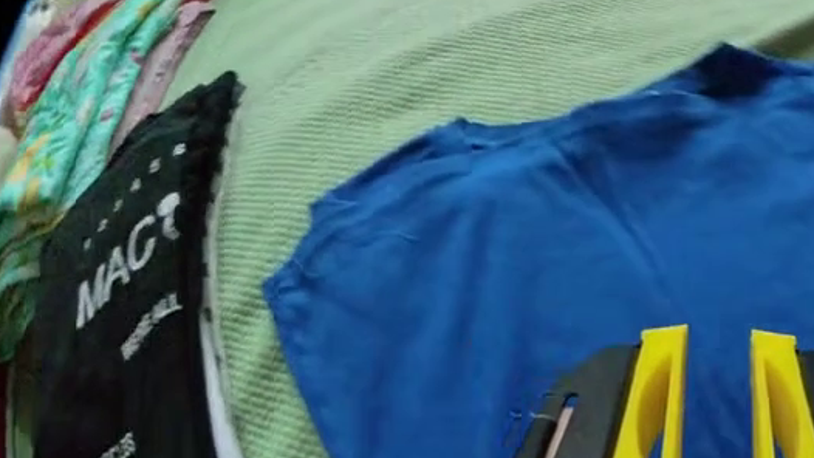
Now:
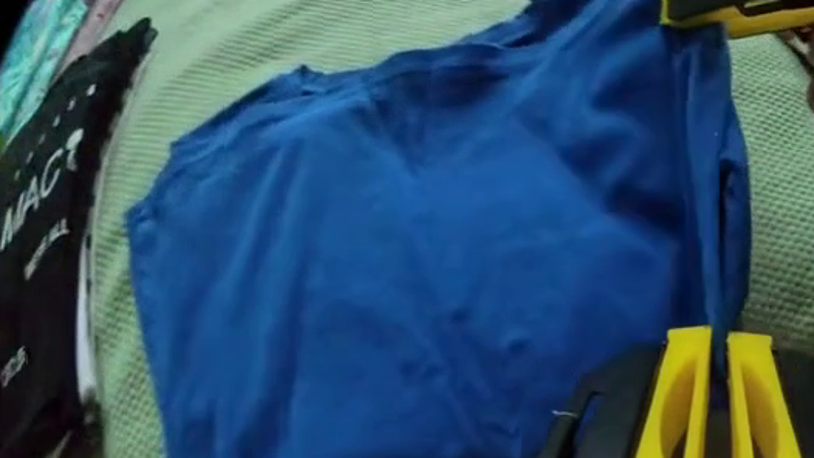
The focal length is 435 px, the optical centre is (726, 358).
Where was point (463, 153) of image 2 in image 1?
[678, 209]
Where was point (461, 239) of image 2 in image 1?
[701, 298]
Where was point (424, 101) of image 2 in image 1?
[621, 153]
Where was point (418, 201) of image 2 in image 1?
[646, 261]
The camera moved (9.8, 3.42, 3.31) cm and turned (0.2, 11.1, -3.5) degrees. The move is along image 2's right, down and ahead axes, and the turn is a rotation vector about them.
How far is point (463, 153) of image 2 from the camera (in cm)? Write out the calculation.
In image 1: (678, 209)
Lens distortion: too large to triangulate
Depth ≈ 24.8 cm
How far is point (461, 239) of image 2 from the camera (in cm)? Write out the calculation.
In image 1: (701, 298)
Lens distortion: too large to triangulate
Depth ≈ 23.6 cm
